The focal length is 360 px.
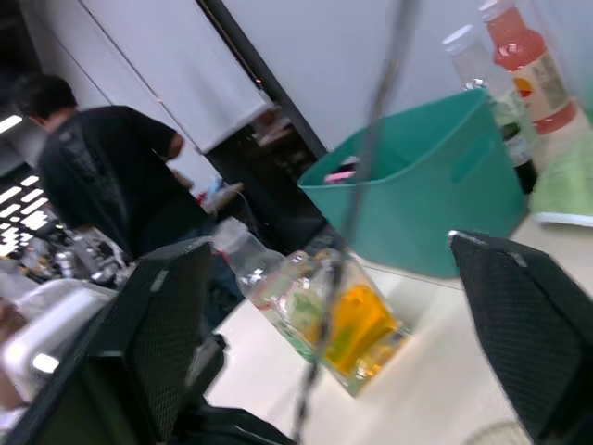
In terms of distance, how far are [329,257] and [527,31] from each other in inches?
16.25

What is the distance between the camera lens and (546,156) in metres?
0.470

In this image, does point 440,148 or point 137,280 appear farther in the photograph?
point 440,148

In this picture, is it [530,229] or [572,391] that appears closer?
[572,391]

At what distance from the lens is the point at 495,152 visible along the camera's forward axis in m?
0.372

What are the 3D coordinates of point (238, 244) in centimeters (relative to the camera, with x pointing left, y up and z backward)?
(6.1, -2.6, -39.0)

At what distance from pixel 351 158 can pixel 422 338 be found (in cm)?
30.9

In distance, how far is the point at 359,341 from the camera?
1.130 ft

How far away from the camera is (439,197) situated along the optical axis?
34.6 centimetres

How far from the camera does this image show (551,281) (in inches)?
2.60

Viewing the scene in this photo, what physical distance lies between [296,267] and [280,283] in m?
0.063

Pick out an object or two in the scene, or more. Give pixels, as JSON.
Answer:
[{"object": "person", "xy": [103, 195]}]

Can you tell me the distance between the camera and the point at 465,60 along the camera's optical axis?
452 mm

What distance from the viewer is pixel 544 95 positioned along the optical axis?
48.6 centimetres

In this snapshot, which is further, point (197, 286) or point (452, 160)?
point (452, 160)

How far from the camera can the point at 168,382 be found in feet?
0.238

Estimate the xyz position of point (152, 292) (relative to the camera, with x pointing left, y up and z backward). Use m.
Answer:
(0.026, -0.013, -0.066)
